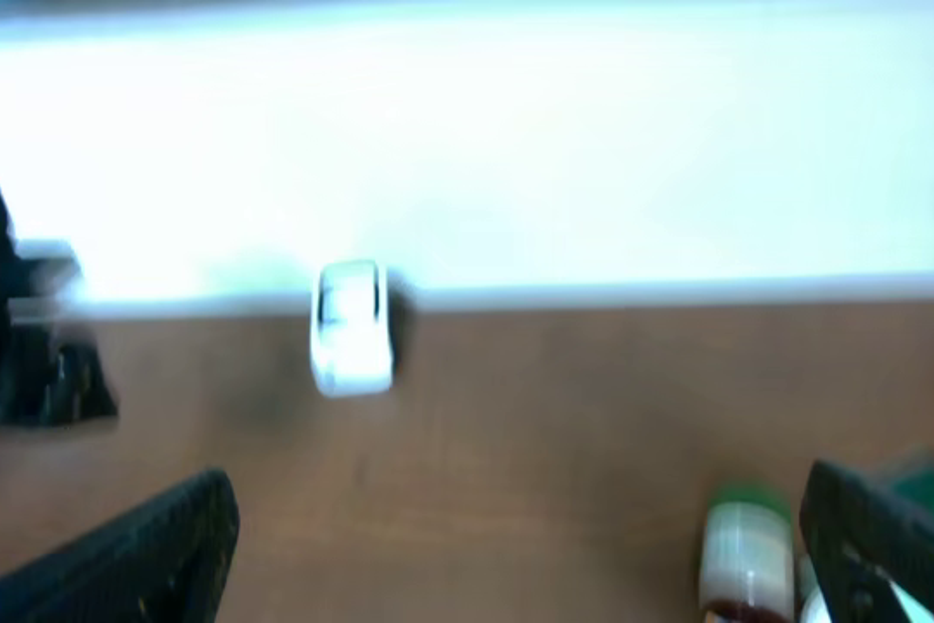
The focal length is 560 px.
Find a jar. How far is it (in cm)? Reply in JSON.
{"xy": [746, 578], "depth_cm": 40.9}
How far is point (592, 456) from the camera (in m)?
0.58
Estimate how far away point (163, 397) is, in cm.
68.2
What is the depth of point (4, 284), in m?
0.36
